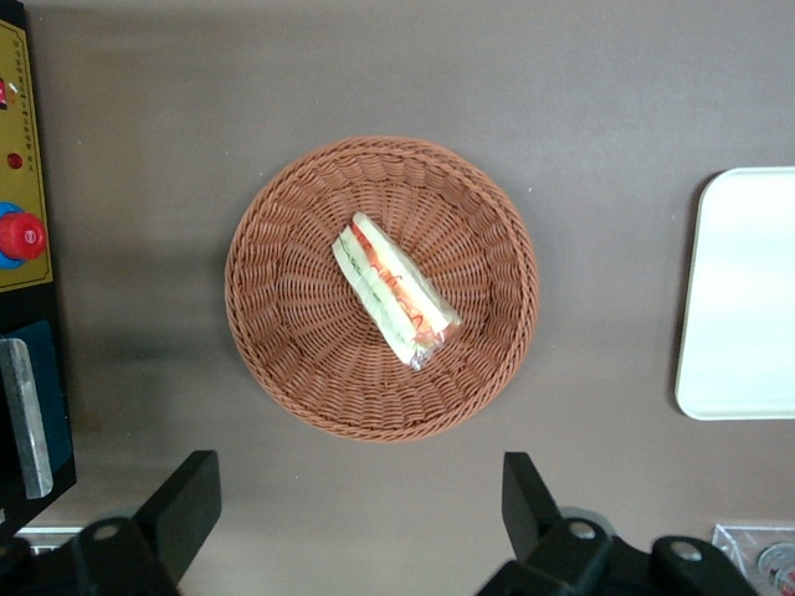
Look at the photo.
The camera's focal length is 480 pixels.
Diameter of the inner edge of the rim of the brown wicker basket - 273 mm
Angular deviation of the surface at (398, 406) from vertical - 35 degrees
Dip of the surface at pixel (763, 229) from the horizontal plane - 1 degree
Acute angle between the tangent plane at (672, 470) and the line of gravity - 90 degrees
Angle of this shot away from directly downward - 14 degrees
